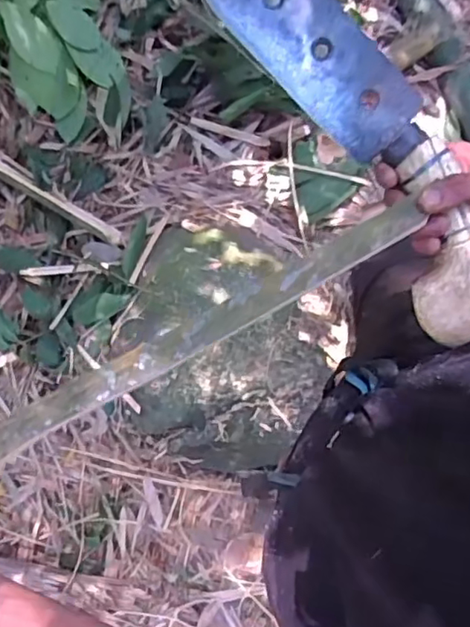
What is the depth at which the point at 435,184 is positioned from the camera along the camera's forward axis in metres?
0.446

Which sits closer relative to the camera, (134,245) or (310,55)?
(310,55)

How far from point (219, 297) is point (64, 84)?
65.1 cm

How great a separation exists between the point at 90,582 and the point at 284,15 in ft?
4.300

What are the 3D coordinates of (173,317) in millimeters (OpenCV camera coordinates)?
(-123, 12, 1178)

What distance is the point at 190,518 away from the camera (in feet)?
4.492

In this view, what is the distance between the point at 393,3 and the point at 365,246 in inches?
48.56

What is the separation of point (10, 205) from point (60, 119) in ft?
0.796

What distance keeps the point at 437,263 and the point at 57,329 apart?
1.001 meters

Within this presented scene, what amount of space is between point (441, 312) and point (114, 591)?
48.01 inches

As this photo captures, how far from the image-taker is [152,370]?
0.425m

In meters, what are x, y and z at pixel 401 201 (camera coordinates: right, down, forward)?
(0.125, -0.081, 0.453)

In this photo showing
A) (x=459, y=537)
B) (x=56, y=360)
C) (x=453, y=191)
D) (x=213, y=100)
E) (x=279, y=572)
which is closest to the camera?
(x=459, y=537)

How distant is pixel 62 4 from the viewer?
1.469 metres

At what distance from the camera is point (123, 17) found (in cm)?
151.8

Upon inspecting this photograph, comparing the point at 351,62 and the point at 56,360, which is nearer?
the point at 351,62

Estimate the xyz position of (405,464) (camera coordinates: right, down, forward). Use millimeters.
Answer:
(87, 78, 292)

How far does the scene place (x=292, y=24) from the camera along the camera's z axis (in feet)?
1.559

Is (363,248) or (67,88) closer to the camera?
(363,248)

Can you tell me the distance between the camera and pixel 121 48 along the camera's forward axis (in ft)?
4.949

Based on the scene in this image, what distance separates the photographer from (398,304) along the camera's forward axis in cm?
72.3

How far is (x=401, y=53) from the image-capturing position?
4.524 feet

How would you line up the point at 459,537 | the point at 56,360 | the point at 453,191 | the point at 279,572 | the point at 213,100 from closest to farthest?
the point at 459,537, the point at 453,191, the point at 279,572, the point at 56,360, the point at 213,100
